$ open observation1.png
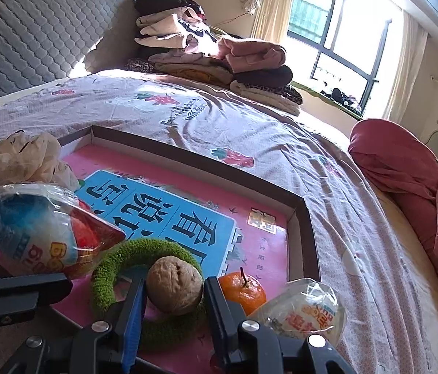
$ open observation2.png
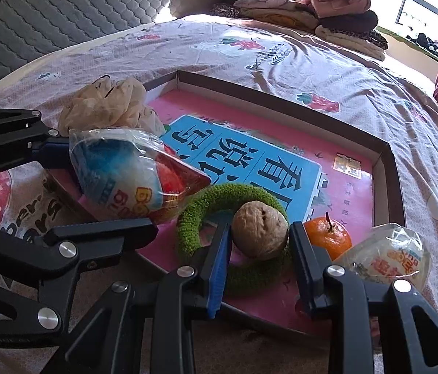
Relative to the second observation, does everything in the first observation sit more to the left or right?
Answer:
left
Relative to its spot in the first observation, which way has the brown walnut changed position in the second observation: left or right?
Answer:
right
